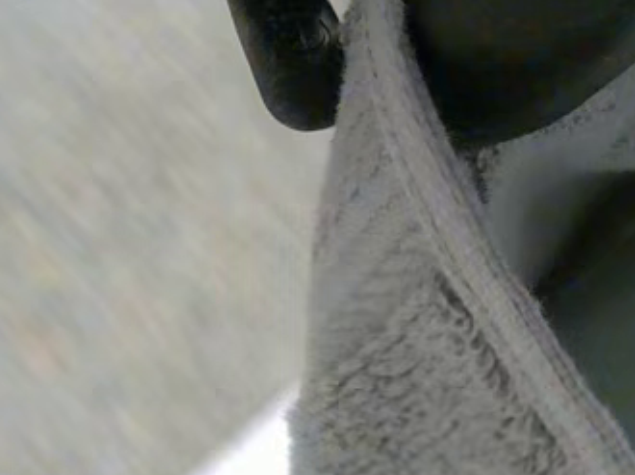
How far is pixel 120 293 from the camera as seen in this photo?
0.567 meters

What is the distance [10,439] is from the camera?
1.785 feet

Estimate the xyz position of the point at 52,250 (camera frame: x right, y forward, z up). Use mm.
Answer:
(-190, 552, -9)

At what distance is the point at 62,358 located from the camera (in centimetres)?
55.5

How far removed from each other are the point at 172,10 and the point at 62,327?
0.252 meters

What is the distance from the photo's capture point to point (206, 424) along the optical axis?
58.8 cm

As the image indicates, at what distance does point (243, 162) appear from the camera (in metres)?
0.597

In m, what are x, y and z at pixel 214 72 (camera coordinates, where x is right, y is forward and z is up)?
(-0.081, 0.590, 0.131)

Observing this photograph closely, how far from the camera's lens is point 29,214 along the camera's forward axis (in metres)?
0.546

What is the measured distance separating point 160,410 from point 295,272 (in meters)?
0.145

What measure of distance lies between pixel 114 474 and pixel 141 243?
0.168 meters

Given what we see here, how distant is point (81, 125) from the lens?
21.94 inches

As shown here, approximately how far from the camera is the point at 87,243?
56.0 centimetres

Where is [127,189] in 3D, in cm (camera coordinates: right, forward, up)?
(-14.1, 56.9, 3.7)

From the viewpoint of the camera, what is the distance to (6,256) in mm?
542

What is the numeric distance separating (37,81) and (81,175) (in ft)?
0.247
